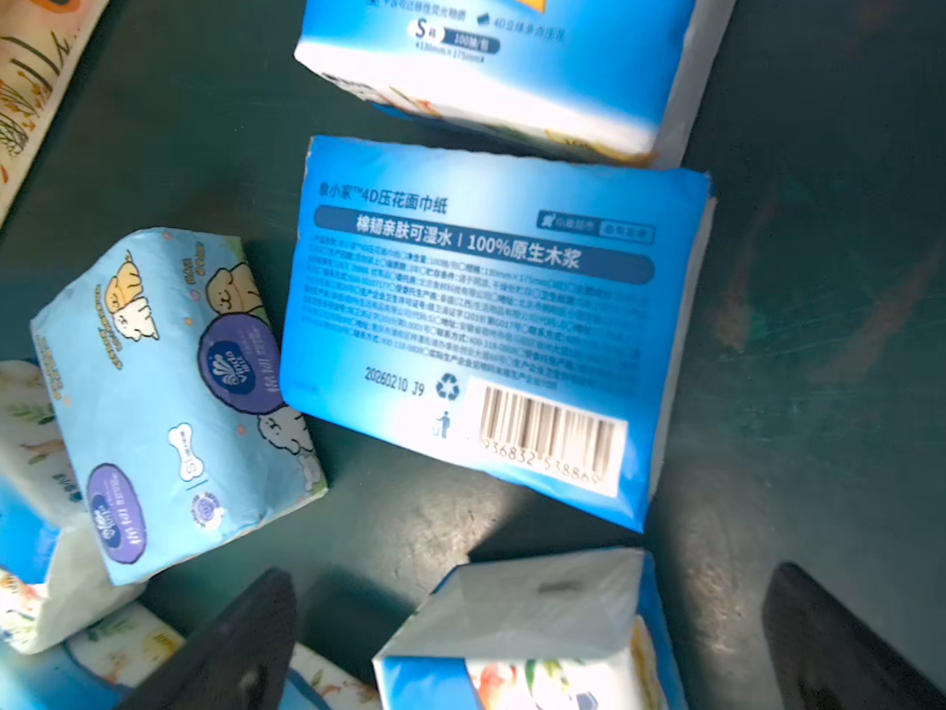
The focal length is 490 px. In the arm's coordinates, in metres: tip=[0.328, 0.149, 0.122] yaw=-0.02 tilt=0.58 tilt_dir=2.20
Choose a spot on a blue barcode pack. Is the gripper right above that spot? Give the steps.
Blue barcode pack: pixel (485, 333)
Spot straight below the gripper: (581, 515)
Error right in the image ≈ -0.030 m
Error up in the image ≈ 0.047 m
Image right, in the arm's axes = (cos(yaw), sin(yaw)) = (cos(-0.02), sin(-0.02)) = (1.000, -0.020)
Image up, in the arm's axes = (-sin(yaw), cos(yaw)) = (0.020, 1.000)
Move = error right * image right + error up * image up = -0.030 * (1.000, -0.020) + 0.047 * (0.020, 1.000) = (-0.029, 0.048) m
Goal = tip + move = (0.328, 0.149) + (-0.029, 0.048) = (0.299, 0.197) m
Length of the move = sqrt((-0.029)^2 + 0.048^2) = 0.056 m
Lined up (within 0.02 m)? 0.056 >= 0.02, so no
